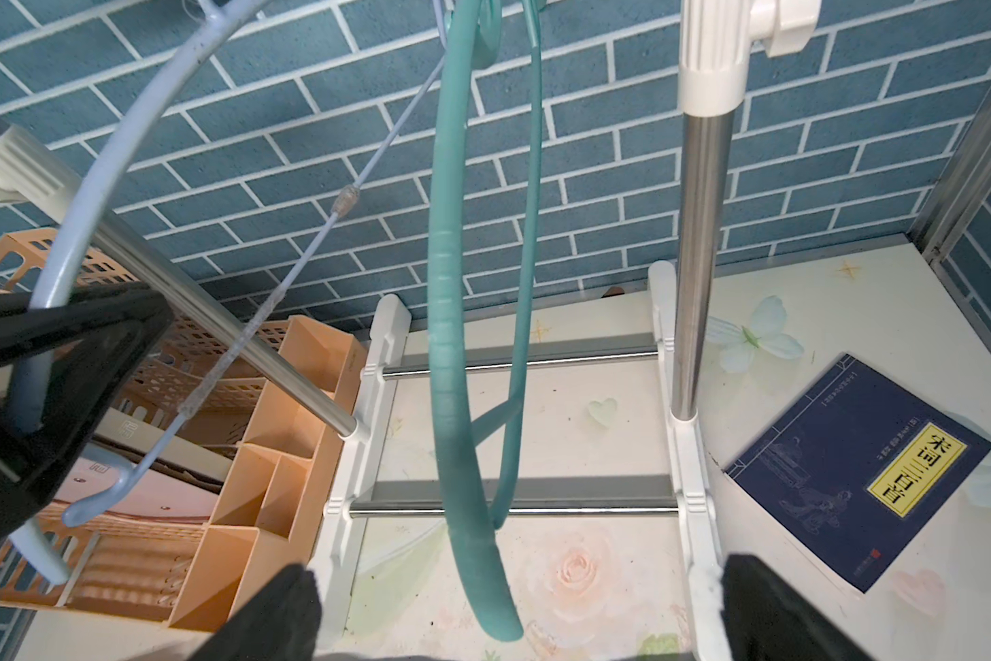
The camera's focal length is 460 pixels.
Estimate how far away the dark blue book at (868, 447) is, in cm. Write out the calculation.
Real size ≈ 18.4 cm
Edges: (793, 534), (914, 395)
Size in pixels = √((914 − 793)² + (534 − 395)²) = 184 px
Depth = focal length × real size / size in pixels = 460 × 18.4 / 184 = 46.0 cm
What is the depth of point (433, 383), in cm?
12.6
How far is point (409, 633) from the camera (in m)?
0.451
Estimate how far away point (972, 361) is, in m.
0.464
